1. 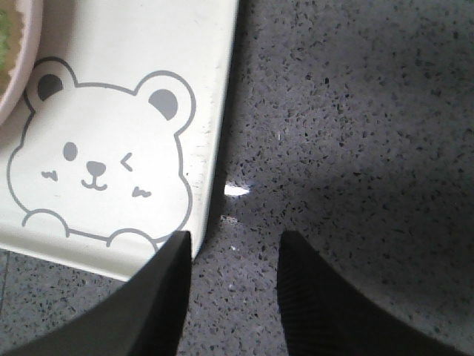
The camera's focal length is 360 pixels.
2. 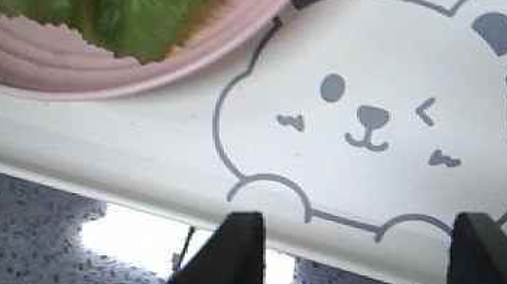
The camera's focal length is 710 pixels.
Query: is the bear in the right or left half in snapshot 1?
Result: left
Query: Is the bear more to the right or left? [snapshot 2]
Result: right
